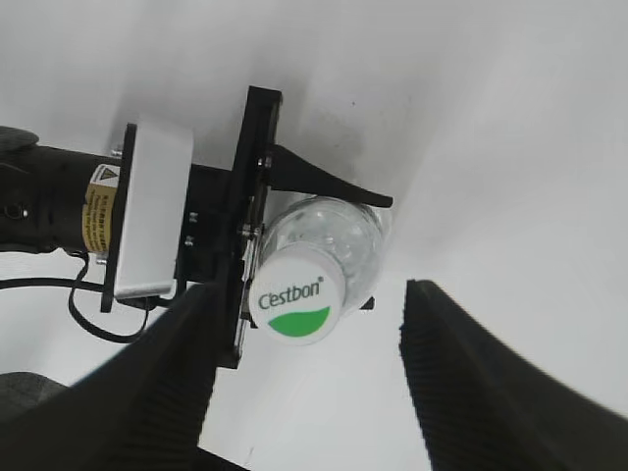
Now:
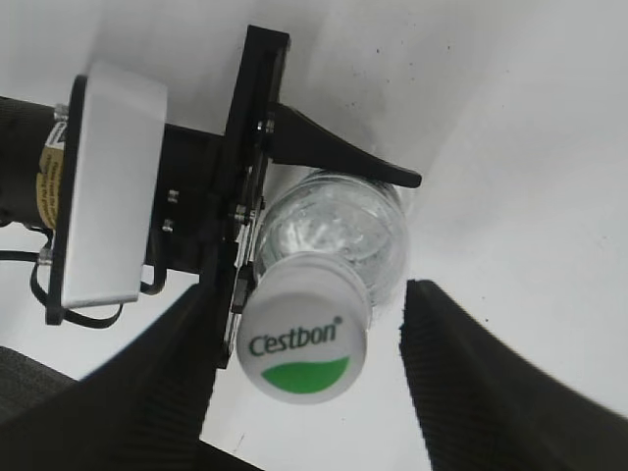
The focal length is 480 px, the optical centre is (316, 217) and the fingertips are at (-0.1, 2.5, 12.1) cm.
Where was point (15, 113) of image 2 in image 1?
[64, 159]
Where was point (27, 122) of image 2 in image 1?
[75, 165]
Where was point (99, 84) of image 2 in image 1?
[147, 126]
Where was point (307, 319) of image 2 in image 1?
[299, 279]
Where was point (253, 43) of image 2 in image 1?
[253, 99]
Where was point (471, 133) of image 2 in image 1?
[436, 166]
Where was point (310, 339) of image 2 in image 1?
[301, 294]
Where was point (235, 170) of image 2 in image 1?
[241, 197]
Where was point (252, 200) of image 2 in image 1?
[255, 221]
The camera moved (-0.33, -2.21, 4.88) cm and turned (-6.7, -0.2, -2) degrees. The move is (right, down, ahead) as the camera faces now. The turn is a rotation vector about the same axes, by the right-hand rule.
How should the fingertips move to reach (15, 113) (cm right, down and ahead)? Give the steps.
Match in image 1: (64, 159)
Lens distortion: small
Without the rotation = (64, 159) rotated by (6.7, 0.2, 2) degrees = (64, 92)
Disparity in x = 64 − 15 = 49 px
Pixels from centre = 64 − 316 = -252 px
Depth = (focal length × move right − pixels from centre × move ahead) ÷ disparity = (480 × (-0.33) − (-252) × 4.88) ÷ 49 = (-158.4 − (-1229.76)) ÷ 49 = 1071.36 ÷ 49 = 21.9 cm
Right of the camera ≈ -13.6 cm
Down from the camera ≈ -4.7 cm
Offset = (right, down, depth) − fingertips = (-13.6, -4.7, 21.9) − (-0.1, 2.5, 12.1) = (-13.5, -7.2, 9.8) cm
If I closed now, would that point be between the fingertips? no
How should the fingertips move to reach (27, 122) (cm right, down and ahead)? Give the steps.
Match in image 1: (75, 165)
Lens distortion: small
Without the rotation = (75, 165) rotated by (6.7, 0.2, 2) degrees = (75, 99)
Disparity in x = 75 − 27 = 48 px
Pixels from centre = 75 − 316 = -241 px
Depth = (focal length × move right − pixels from centre × move ahead) ÷ disparity = (480 × (-0.33) − (-241) × 4.88) ÷ 48 = (-158.4 − (-1176.08)) ÷ 48 = 1017.68 ÷ 48 = 21.2 cm
Right of the camera ≈ -12.6 cm
Down from the camera ≈ -4.2 cm
Offset = (right, down, depth) − fingertips = (-12.6, -4.2, 21.2) − (-0.1, 2.5, 12.1) = (-12.5, -6.7, 9.1) cm
If I closed now, would that point be between the fingertips? no
